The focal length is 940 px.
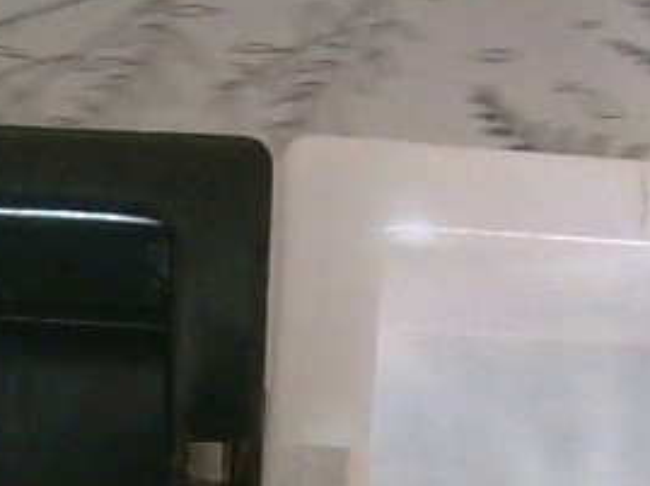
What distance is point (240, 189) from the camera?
4.43 inches

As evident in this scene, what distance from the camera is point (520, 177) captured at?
0.112 meters

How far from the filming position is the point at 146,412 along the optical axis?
159 millimetres

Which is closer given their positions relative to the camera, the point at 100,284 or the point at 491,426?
the point at 100,284

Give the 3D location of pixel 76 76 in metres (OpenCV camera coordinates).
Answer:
(-0.047, -0.031, 0.180)

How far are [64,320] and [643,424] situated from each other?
109 millimetres

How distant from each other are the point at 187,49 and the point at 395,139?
0.141 ft

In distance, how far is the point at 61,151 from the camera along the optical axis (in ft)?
0.365

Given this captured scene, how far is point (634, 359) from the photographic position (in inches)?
7.20

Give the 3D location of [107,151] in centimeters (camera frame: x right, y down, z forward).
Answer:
(-2.6, -1.1, 11.2)

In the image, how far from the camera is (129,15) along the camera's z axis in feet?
0.602

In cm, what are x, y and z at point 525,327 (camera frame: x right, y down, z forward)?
(3.7, 1.6, 17.9)

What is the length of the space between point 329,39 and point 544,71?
0.138 ft

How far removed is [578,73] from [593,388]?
6.1cm

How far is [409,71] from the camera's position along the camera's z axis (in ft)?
0.619

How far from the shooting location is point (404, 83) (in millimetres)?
188

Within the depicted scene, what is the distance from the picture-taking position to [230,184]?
0.370ft

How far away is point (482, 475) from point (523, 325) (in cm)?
2.9
